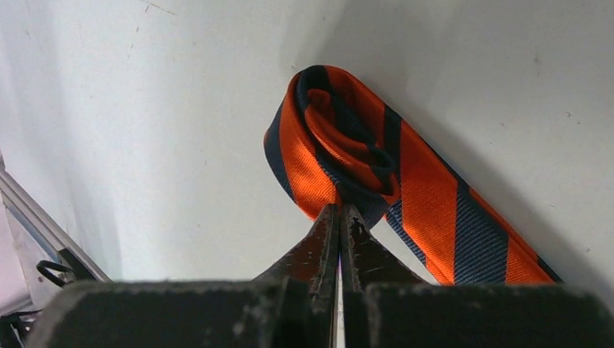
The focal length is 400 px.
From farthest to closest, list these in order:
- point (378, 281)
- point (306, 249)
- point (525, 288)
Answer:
point (306, 249) → point (378, 281) → point (525, 288)

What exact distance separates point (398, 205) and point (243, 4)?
12.2cm

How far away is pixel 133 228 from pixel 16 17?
0.745ft

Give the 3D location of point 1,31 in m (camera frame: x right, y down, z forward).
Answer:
(-0.309, -0.145, 0.424)

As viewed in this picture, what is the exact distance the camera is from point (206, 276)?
0.310 m

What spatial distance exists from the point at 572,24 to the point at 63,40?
0.366m

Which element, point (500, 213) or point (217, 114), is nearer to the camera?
point (500, 213)

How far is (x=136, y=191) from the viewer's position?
34.0 cm

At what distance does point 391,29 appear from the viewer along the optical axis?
0.148 metres

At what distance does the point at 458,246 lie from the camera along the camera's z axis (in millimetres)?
147

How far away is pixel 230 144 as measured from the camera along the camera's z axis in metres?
0.237

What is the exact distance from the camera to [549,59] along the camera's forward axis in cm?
11.7

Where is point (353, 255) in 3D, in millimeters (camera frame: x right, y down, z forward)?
(11, 19, 94)

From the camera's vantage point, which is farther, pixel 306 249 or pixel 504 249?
pixel 504 249

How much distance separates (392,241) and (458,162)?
0.165 feet

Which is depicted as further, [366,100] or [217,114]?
[217,114]

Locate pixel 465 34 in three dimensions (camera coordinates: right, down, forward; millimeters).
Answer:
(55, -48, 131)

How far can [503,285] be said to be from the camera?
0.034 meters

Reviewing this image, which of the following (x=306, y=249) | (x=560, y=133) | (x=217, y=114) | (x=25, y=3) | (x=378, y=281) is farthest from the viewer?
(x=25, y=3)

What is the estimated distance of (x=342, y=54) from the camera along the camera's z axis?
166 mm

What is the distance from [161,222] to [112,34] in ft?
0.471

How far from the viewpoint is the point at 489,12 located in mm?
124

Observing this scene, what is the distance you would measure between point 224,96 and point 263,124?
0.032 meters
